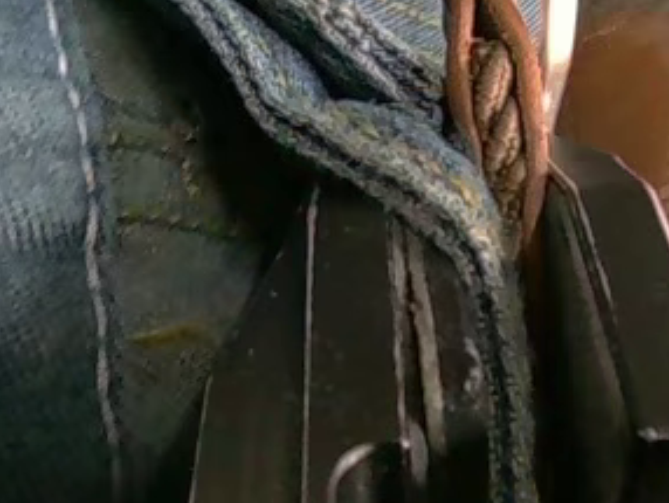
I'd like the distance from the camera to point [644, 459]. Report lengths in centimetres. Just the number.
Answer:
5.8
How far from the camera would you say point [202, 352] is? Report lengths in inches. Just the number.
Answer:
3.5
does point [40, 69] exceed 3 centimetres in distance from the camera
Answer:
yes
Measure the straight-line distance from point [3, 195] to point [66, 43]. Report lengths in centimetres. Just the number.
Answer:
1.7
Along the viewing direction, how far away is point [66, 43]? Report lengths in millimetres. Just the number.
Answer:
86
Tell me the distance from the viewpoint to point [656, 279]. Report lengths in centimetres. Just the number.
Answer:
6.6
